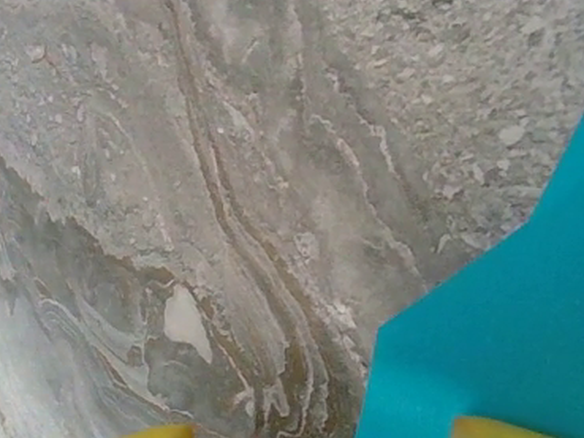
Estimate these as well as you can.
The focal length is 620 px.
Is the spot at pixel <282, 429> at less than 6 cm from the camera? True or false?
false
How far is the spot at pixel <282, 429> from the spot at pixel <513, 116> in centimetres? Roughly is fine. Just the number.
9
Is the spot at pixel <257, 432> further back in the scene than the spot at pixel <113, 231>? True or false?
false
Tell me if the spot at pixel <355, 98> is farther away than the spot at pixel <513, 116>. True or false?
true
what depth is the spot at pixel <75, 119> at
I need it in centimetres. Roughly is fine. Just the number.
19
What is the distance between the spot at pixel <355, 98> and the spot at pixel <113, 231>, measured point to point in centimetres? Roughly is fine. Just the number.
10
